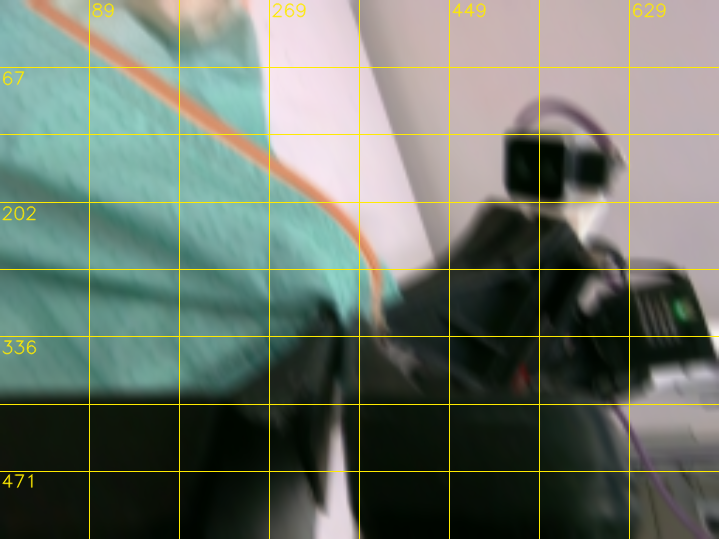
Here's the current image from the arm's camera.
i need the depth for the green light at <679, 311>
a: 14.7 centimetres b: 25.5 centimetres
b: 25.5 centimetres
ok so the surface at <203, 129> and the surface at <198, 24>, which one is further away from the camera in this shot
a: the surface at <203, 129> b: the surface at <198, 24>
b: the surface at <198, 24>
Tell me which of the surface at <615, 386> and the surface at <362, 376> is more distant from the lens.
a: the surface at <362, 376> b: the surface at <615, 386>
b: the surface at <615, 386>
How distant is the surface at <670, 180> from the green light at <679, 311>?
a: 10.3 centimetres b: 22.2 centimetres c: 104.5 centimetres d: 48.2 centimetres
d: 48.2 centimetres
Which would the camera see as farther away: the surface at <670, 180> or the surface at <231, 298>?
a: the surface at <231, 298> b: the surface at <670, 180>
b: the surface at <670, 180>
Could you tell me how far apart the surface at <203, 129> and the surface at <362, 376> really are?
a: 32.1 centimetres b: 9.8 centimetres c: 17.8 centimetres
b: 9.8 centimetres
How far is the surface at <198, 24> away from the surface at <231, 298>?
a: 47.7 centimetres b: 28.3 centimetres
b: 28.3 centimetres
